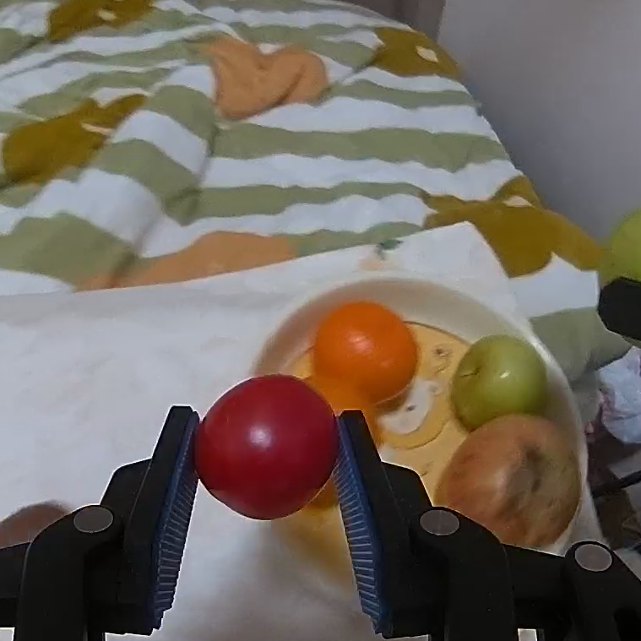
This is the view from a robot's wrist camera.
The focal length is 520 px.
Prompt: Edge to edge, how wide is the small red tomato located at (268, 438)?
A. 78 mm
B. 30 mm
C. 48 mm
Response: B.

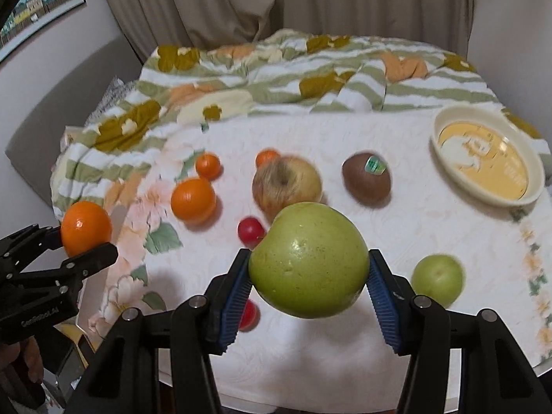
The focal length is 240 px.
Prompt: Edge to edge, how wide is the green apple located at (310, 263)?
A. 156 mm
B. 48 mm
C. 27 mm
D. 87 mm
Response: B.

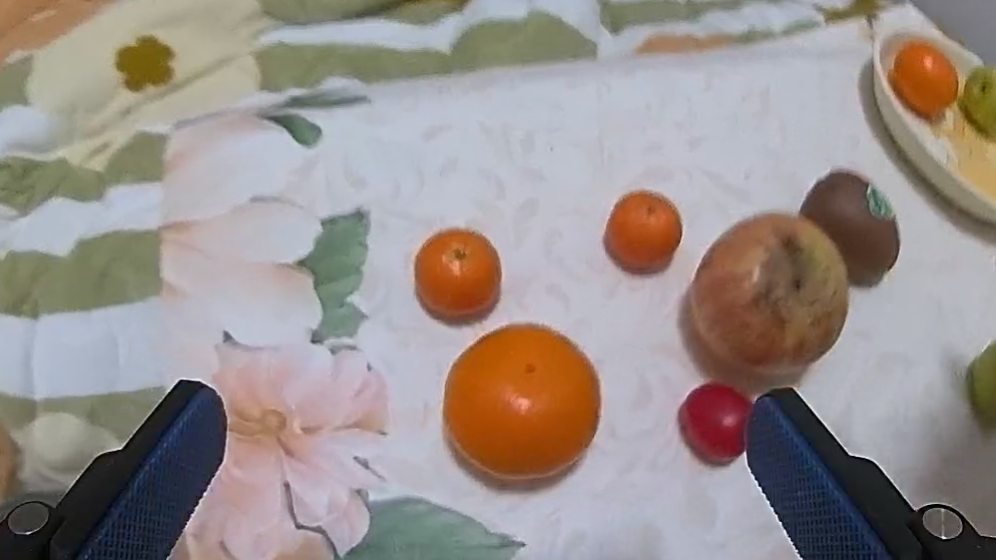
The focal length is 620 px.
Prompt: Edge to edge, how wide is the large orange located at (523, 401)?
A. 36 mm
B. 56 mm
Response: B.

